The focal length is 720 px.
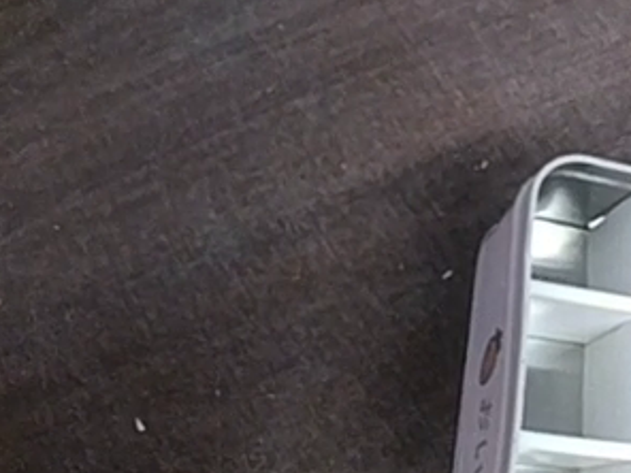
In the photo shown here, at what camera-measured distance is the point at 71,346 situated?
238 mm

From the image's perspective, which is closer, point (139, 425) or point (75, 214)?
point (139, 425)

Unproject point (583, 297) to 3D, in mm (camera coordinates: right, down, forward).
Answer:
(80, 19, 204)

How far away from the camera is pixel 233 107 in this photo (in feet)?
0.91

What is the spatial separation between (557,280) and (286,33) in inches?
5.83

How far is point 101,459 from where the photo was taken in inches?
8.87

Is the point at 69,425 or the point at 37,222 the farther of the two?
the point at 37,222

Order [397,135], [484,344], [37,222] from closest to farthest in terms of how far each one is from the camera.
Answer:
[484,344]
[37,222]
[397,135]

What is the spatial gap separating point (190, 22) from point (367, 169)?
99mm

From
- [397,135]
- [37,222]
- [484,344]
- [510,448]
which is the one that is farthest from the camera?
[397,135]

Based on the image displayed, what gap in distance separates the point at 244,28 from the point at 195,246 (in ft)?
0.32

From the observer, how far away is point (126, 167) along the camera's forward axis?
264mm

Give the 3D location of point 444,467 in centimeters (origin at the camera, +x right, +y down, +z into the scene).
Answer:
(4.3, 7.9, 23.2)

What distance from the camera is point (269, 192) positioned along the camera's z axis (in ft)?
0.87

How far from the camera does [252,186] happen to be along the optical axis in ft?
0.87

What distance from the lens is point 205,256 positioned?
0.25 m

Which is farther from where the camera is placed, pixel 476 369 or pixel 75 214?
pixel 75 214

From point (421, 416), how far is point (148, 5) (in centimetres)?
20.0

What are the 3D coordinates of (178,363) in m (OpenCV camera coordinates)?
(-0.047, 0.043, 0.239)

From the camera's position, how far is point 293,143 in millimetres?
272

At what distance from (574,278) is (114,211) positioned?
0.17m

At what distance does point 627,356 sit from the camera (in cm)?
21.0

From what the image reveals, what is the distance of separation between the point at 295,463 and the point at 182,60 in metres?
0.16
